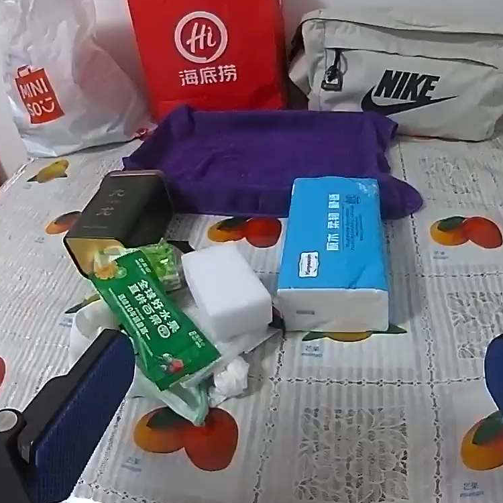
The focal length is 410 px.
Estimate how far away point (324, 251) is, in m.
0.34
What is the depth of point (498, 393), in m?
0.09
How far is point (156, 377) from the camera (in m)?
0.27
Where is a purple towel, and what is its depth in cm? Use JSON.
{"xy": [225, 163], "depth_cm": 56.7}
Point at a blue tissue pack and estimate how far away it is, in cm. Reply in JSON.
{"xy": [333, 269], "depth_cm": 32.5}
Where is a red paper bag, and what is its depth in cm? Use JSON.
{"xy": [206, 21], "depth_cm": 56.3}
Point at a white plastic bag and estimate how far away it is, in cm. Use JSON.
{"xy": [72, 99], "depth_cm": 55.0}
